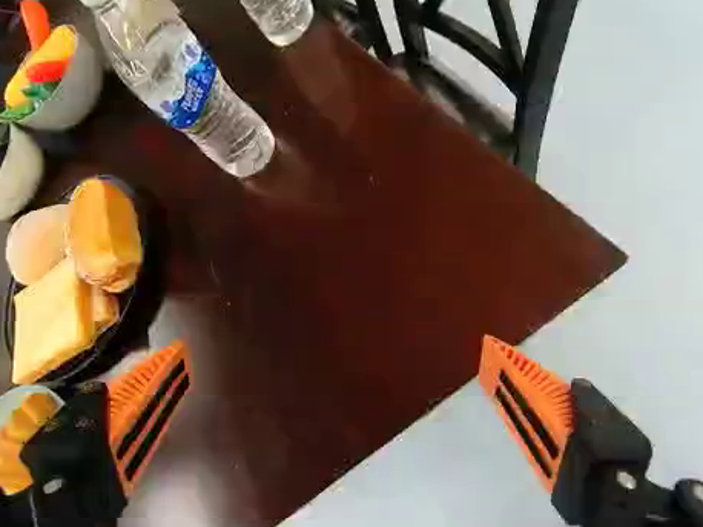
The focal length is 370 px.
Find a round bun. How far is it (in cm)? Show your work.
Pixel: (37, 243)
Edges: (36, 211), (36, 281)
Size in the image = 281 - 211 = 70 px
Real size ≈ 8.6 cm
Distance from the camera = focal length * real size / size in the image = 370 * 8.6 / 70 = 45.5 cm
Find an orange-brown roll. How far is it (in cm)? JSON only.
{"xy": [106, 234], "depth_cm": 38.1}
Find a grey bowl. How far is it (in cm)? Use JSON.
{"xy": [72, 100], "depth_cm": 52.5}
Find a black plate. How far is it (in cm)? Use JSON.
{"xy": [145, 283], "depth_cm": 41.4}
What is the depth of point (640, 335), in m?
0.819
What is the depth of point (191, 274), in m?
0.388
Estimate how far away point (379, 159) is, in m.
0.332
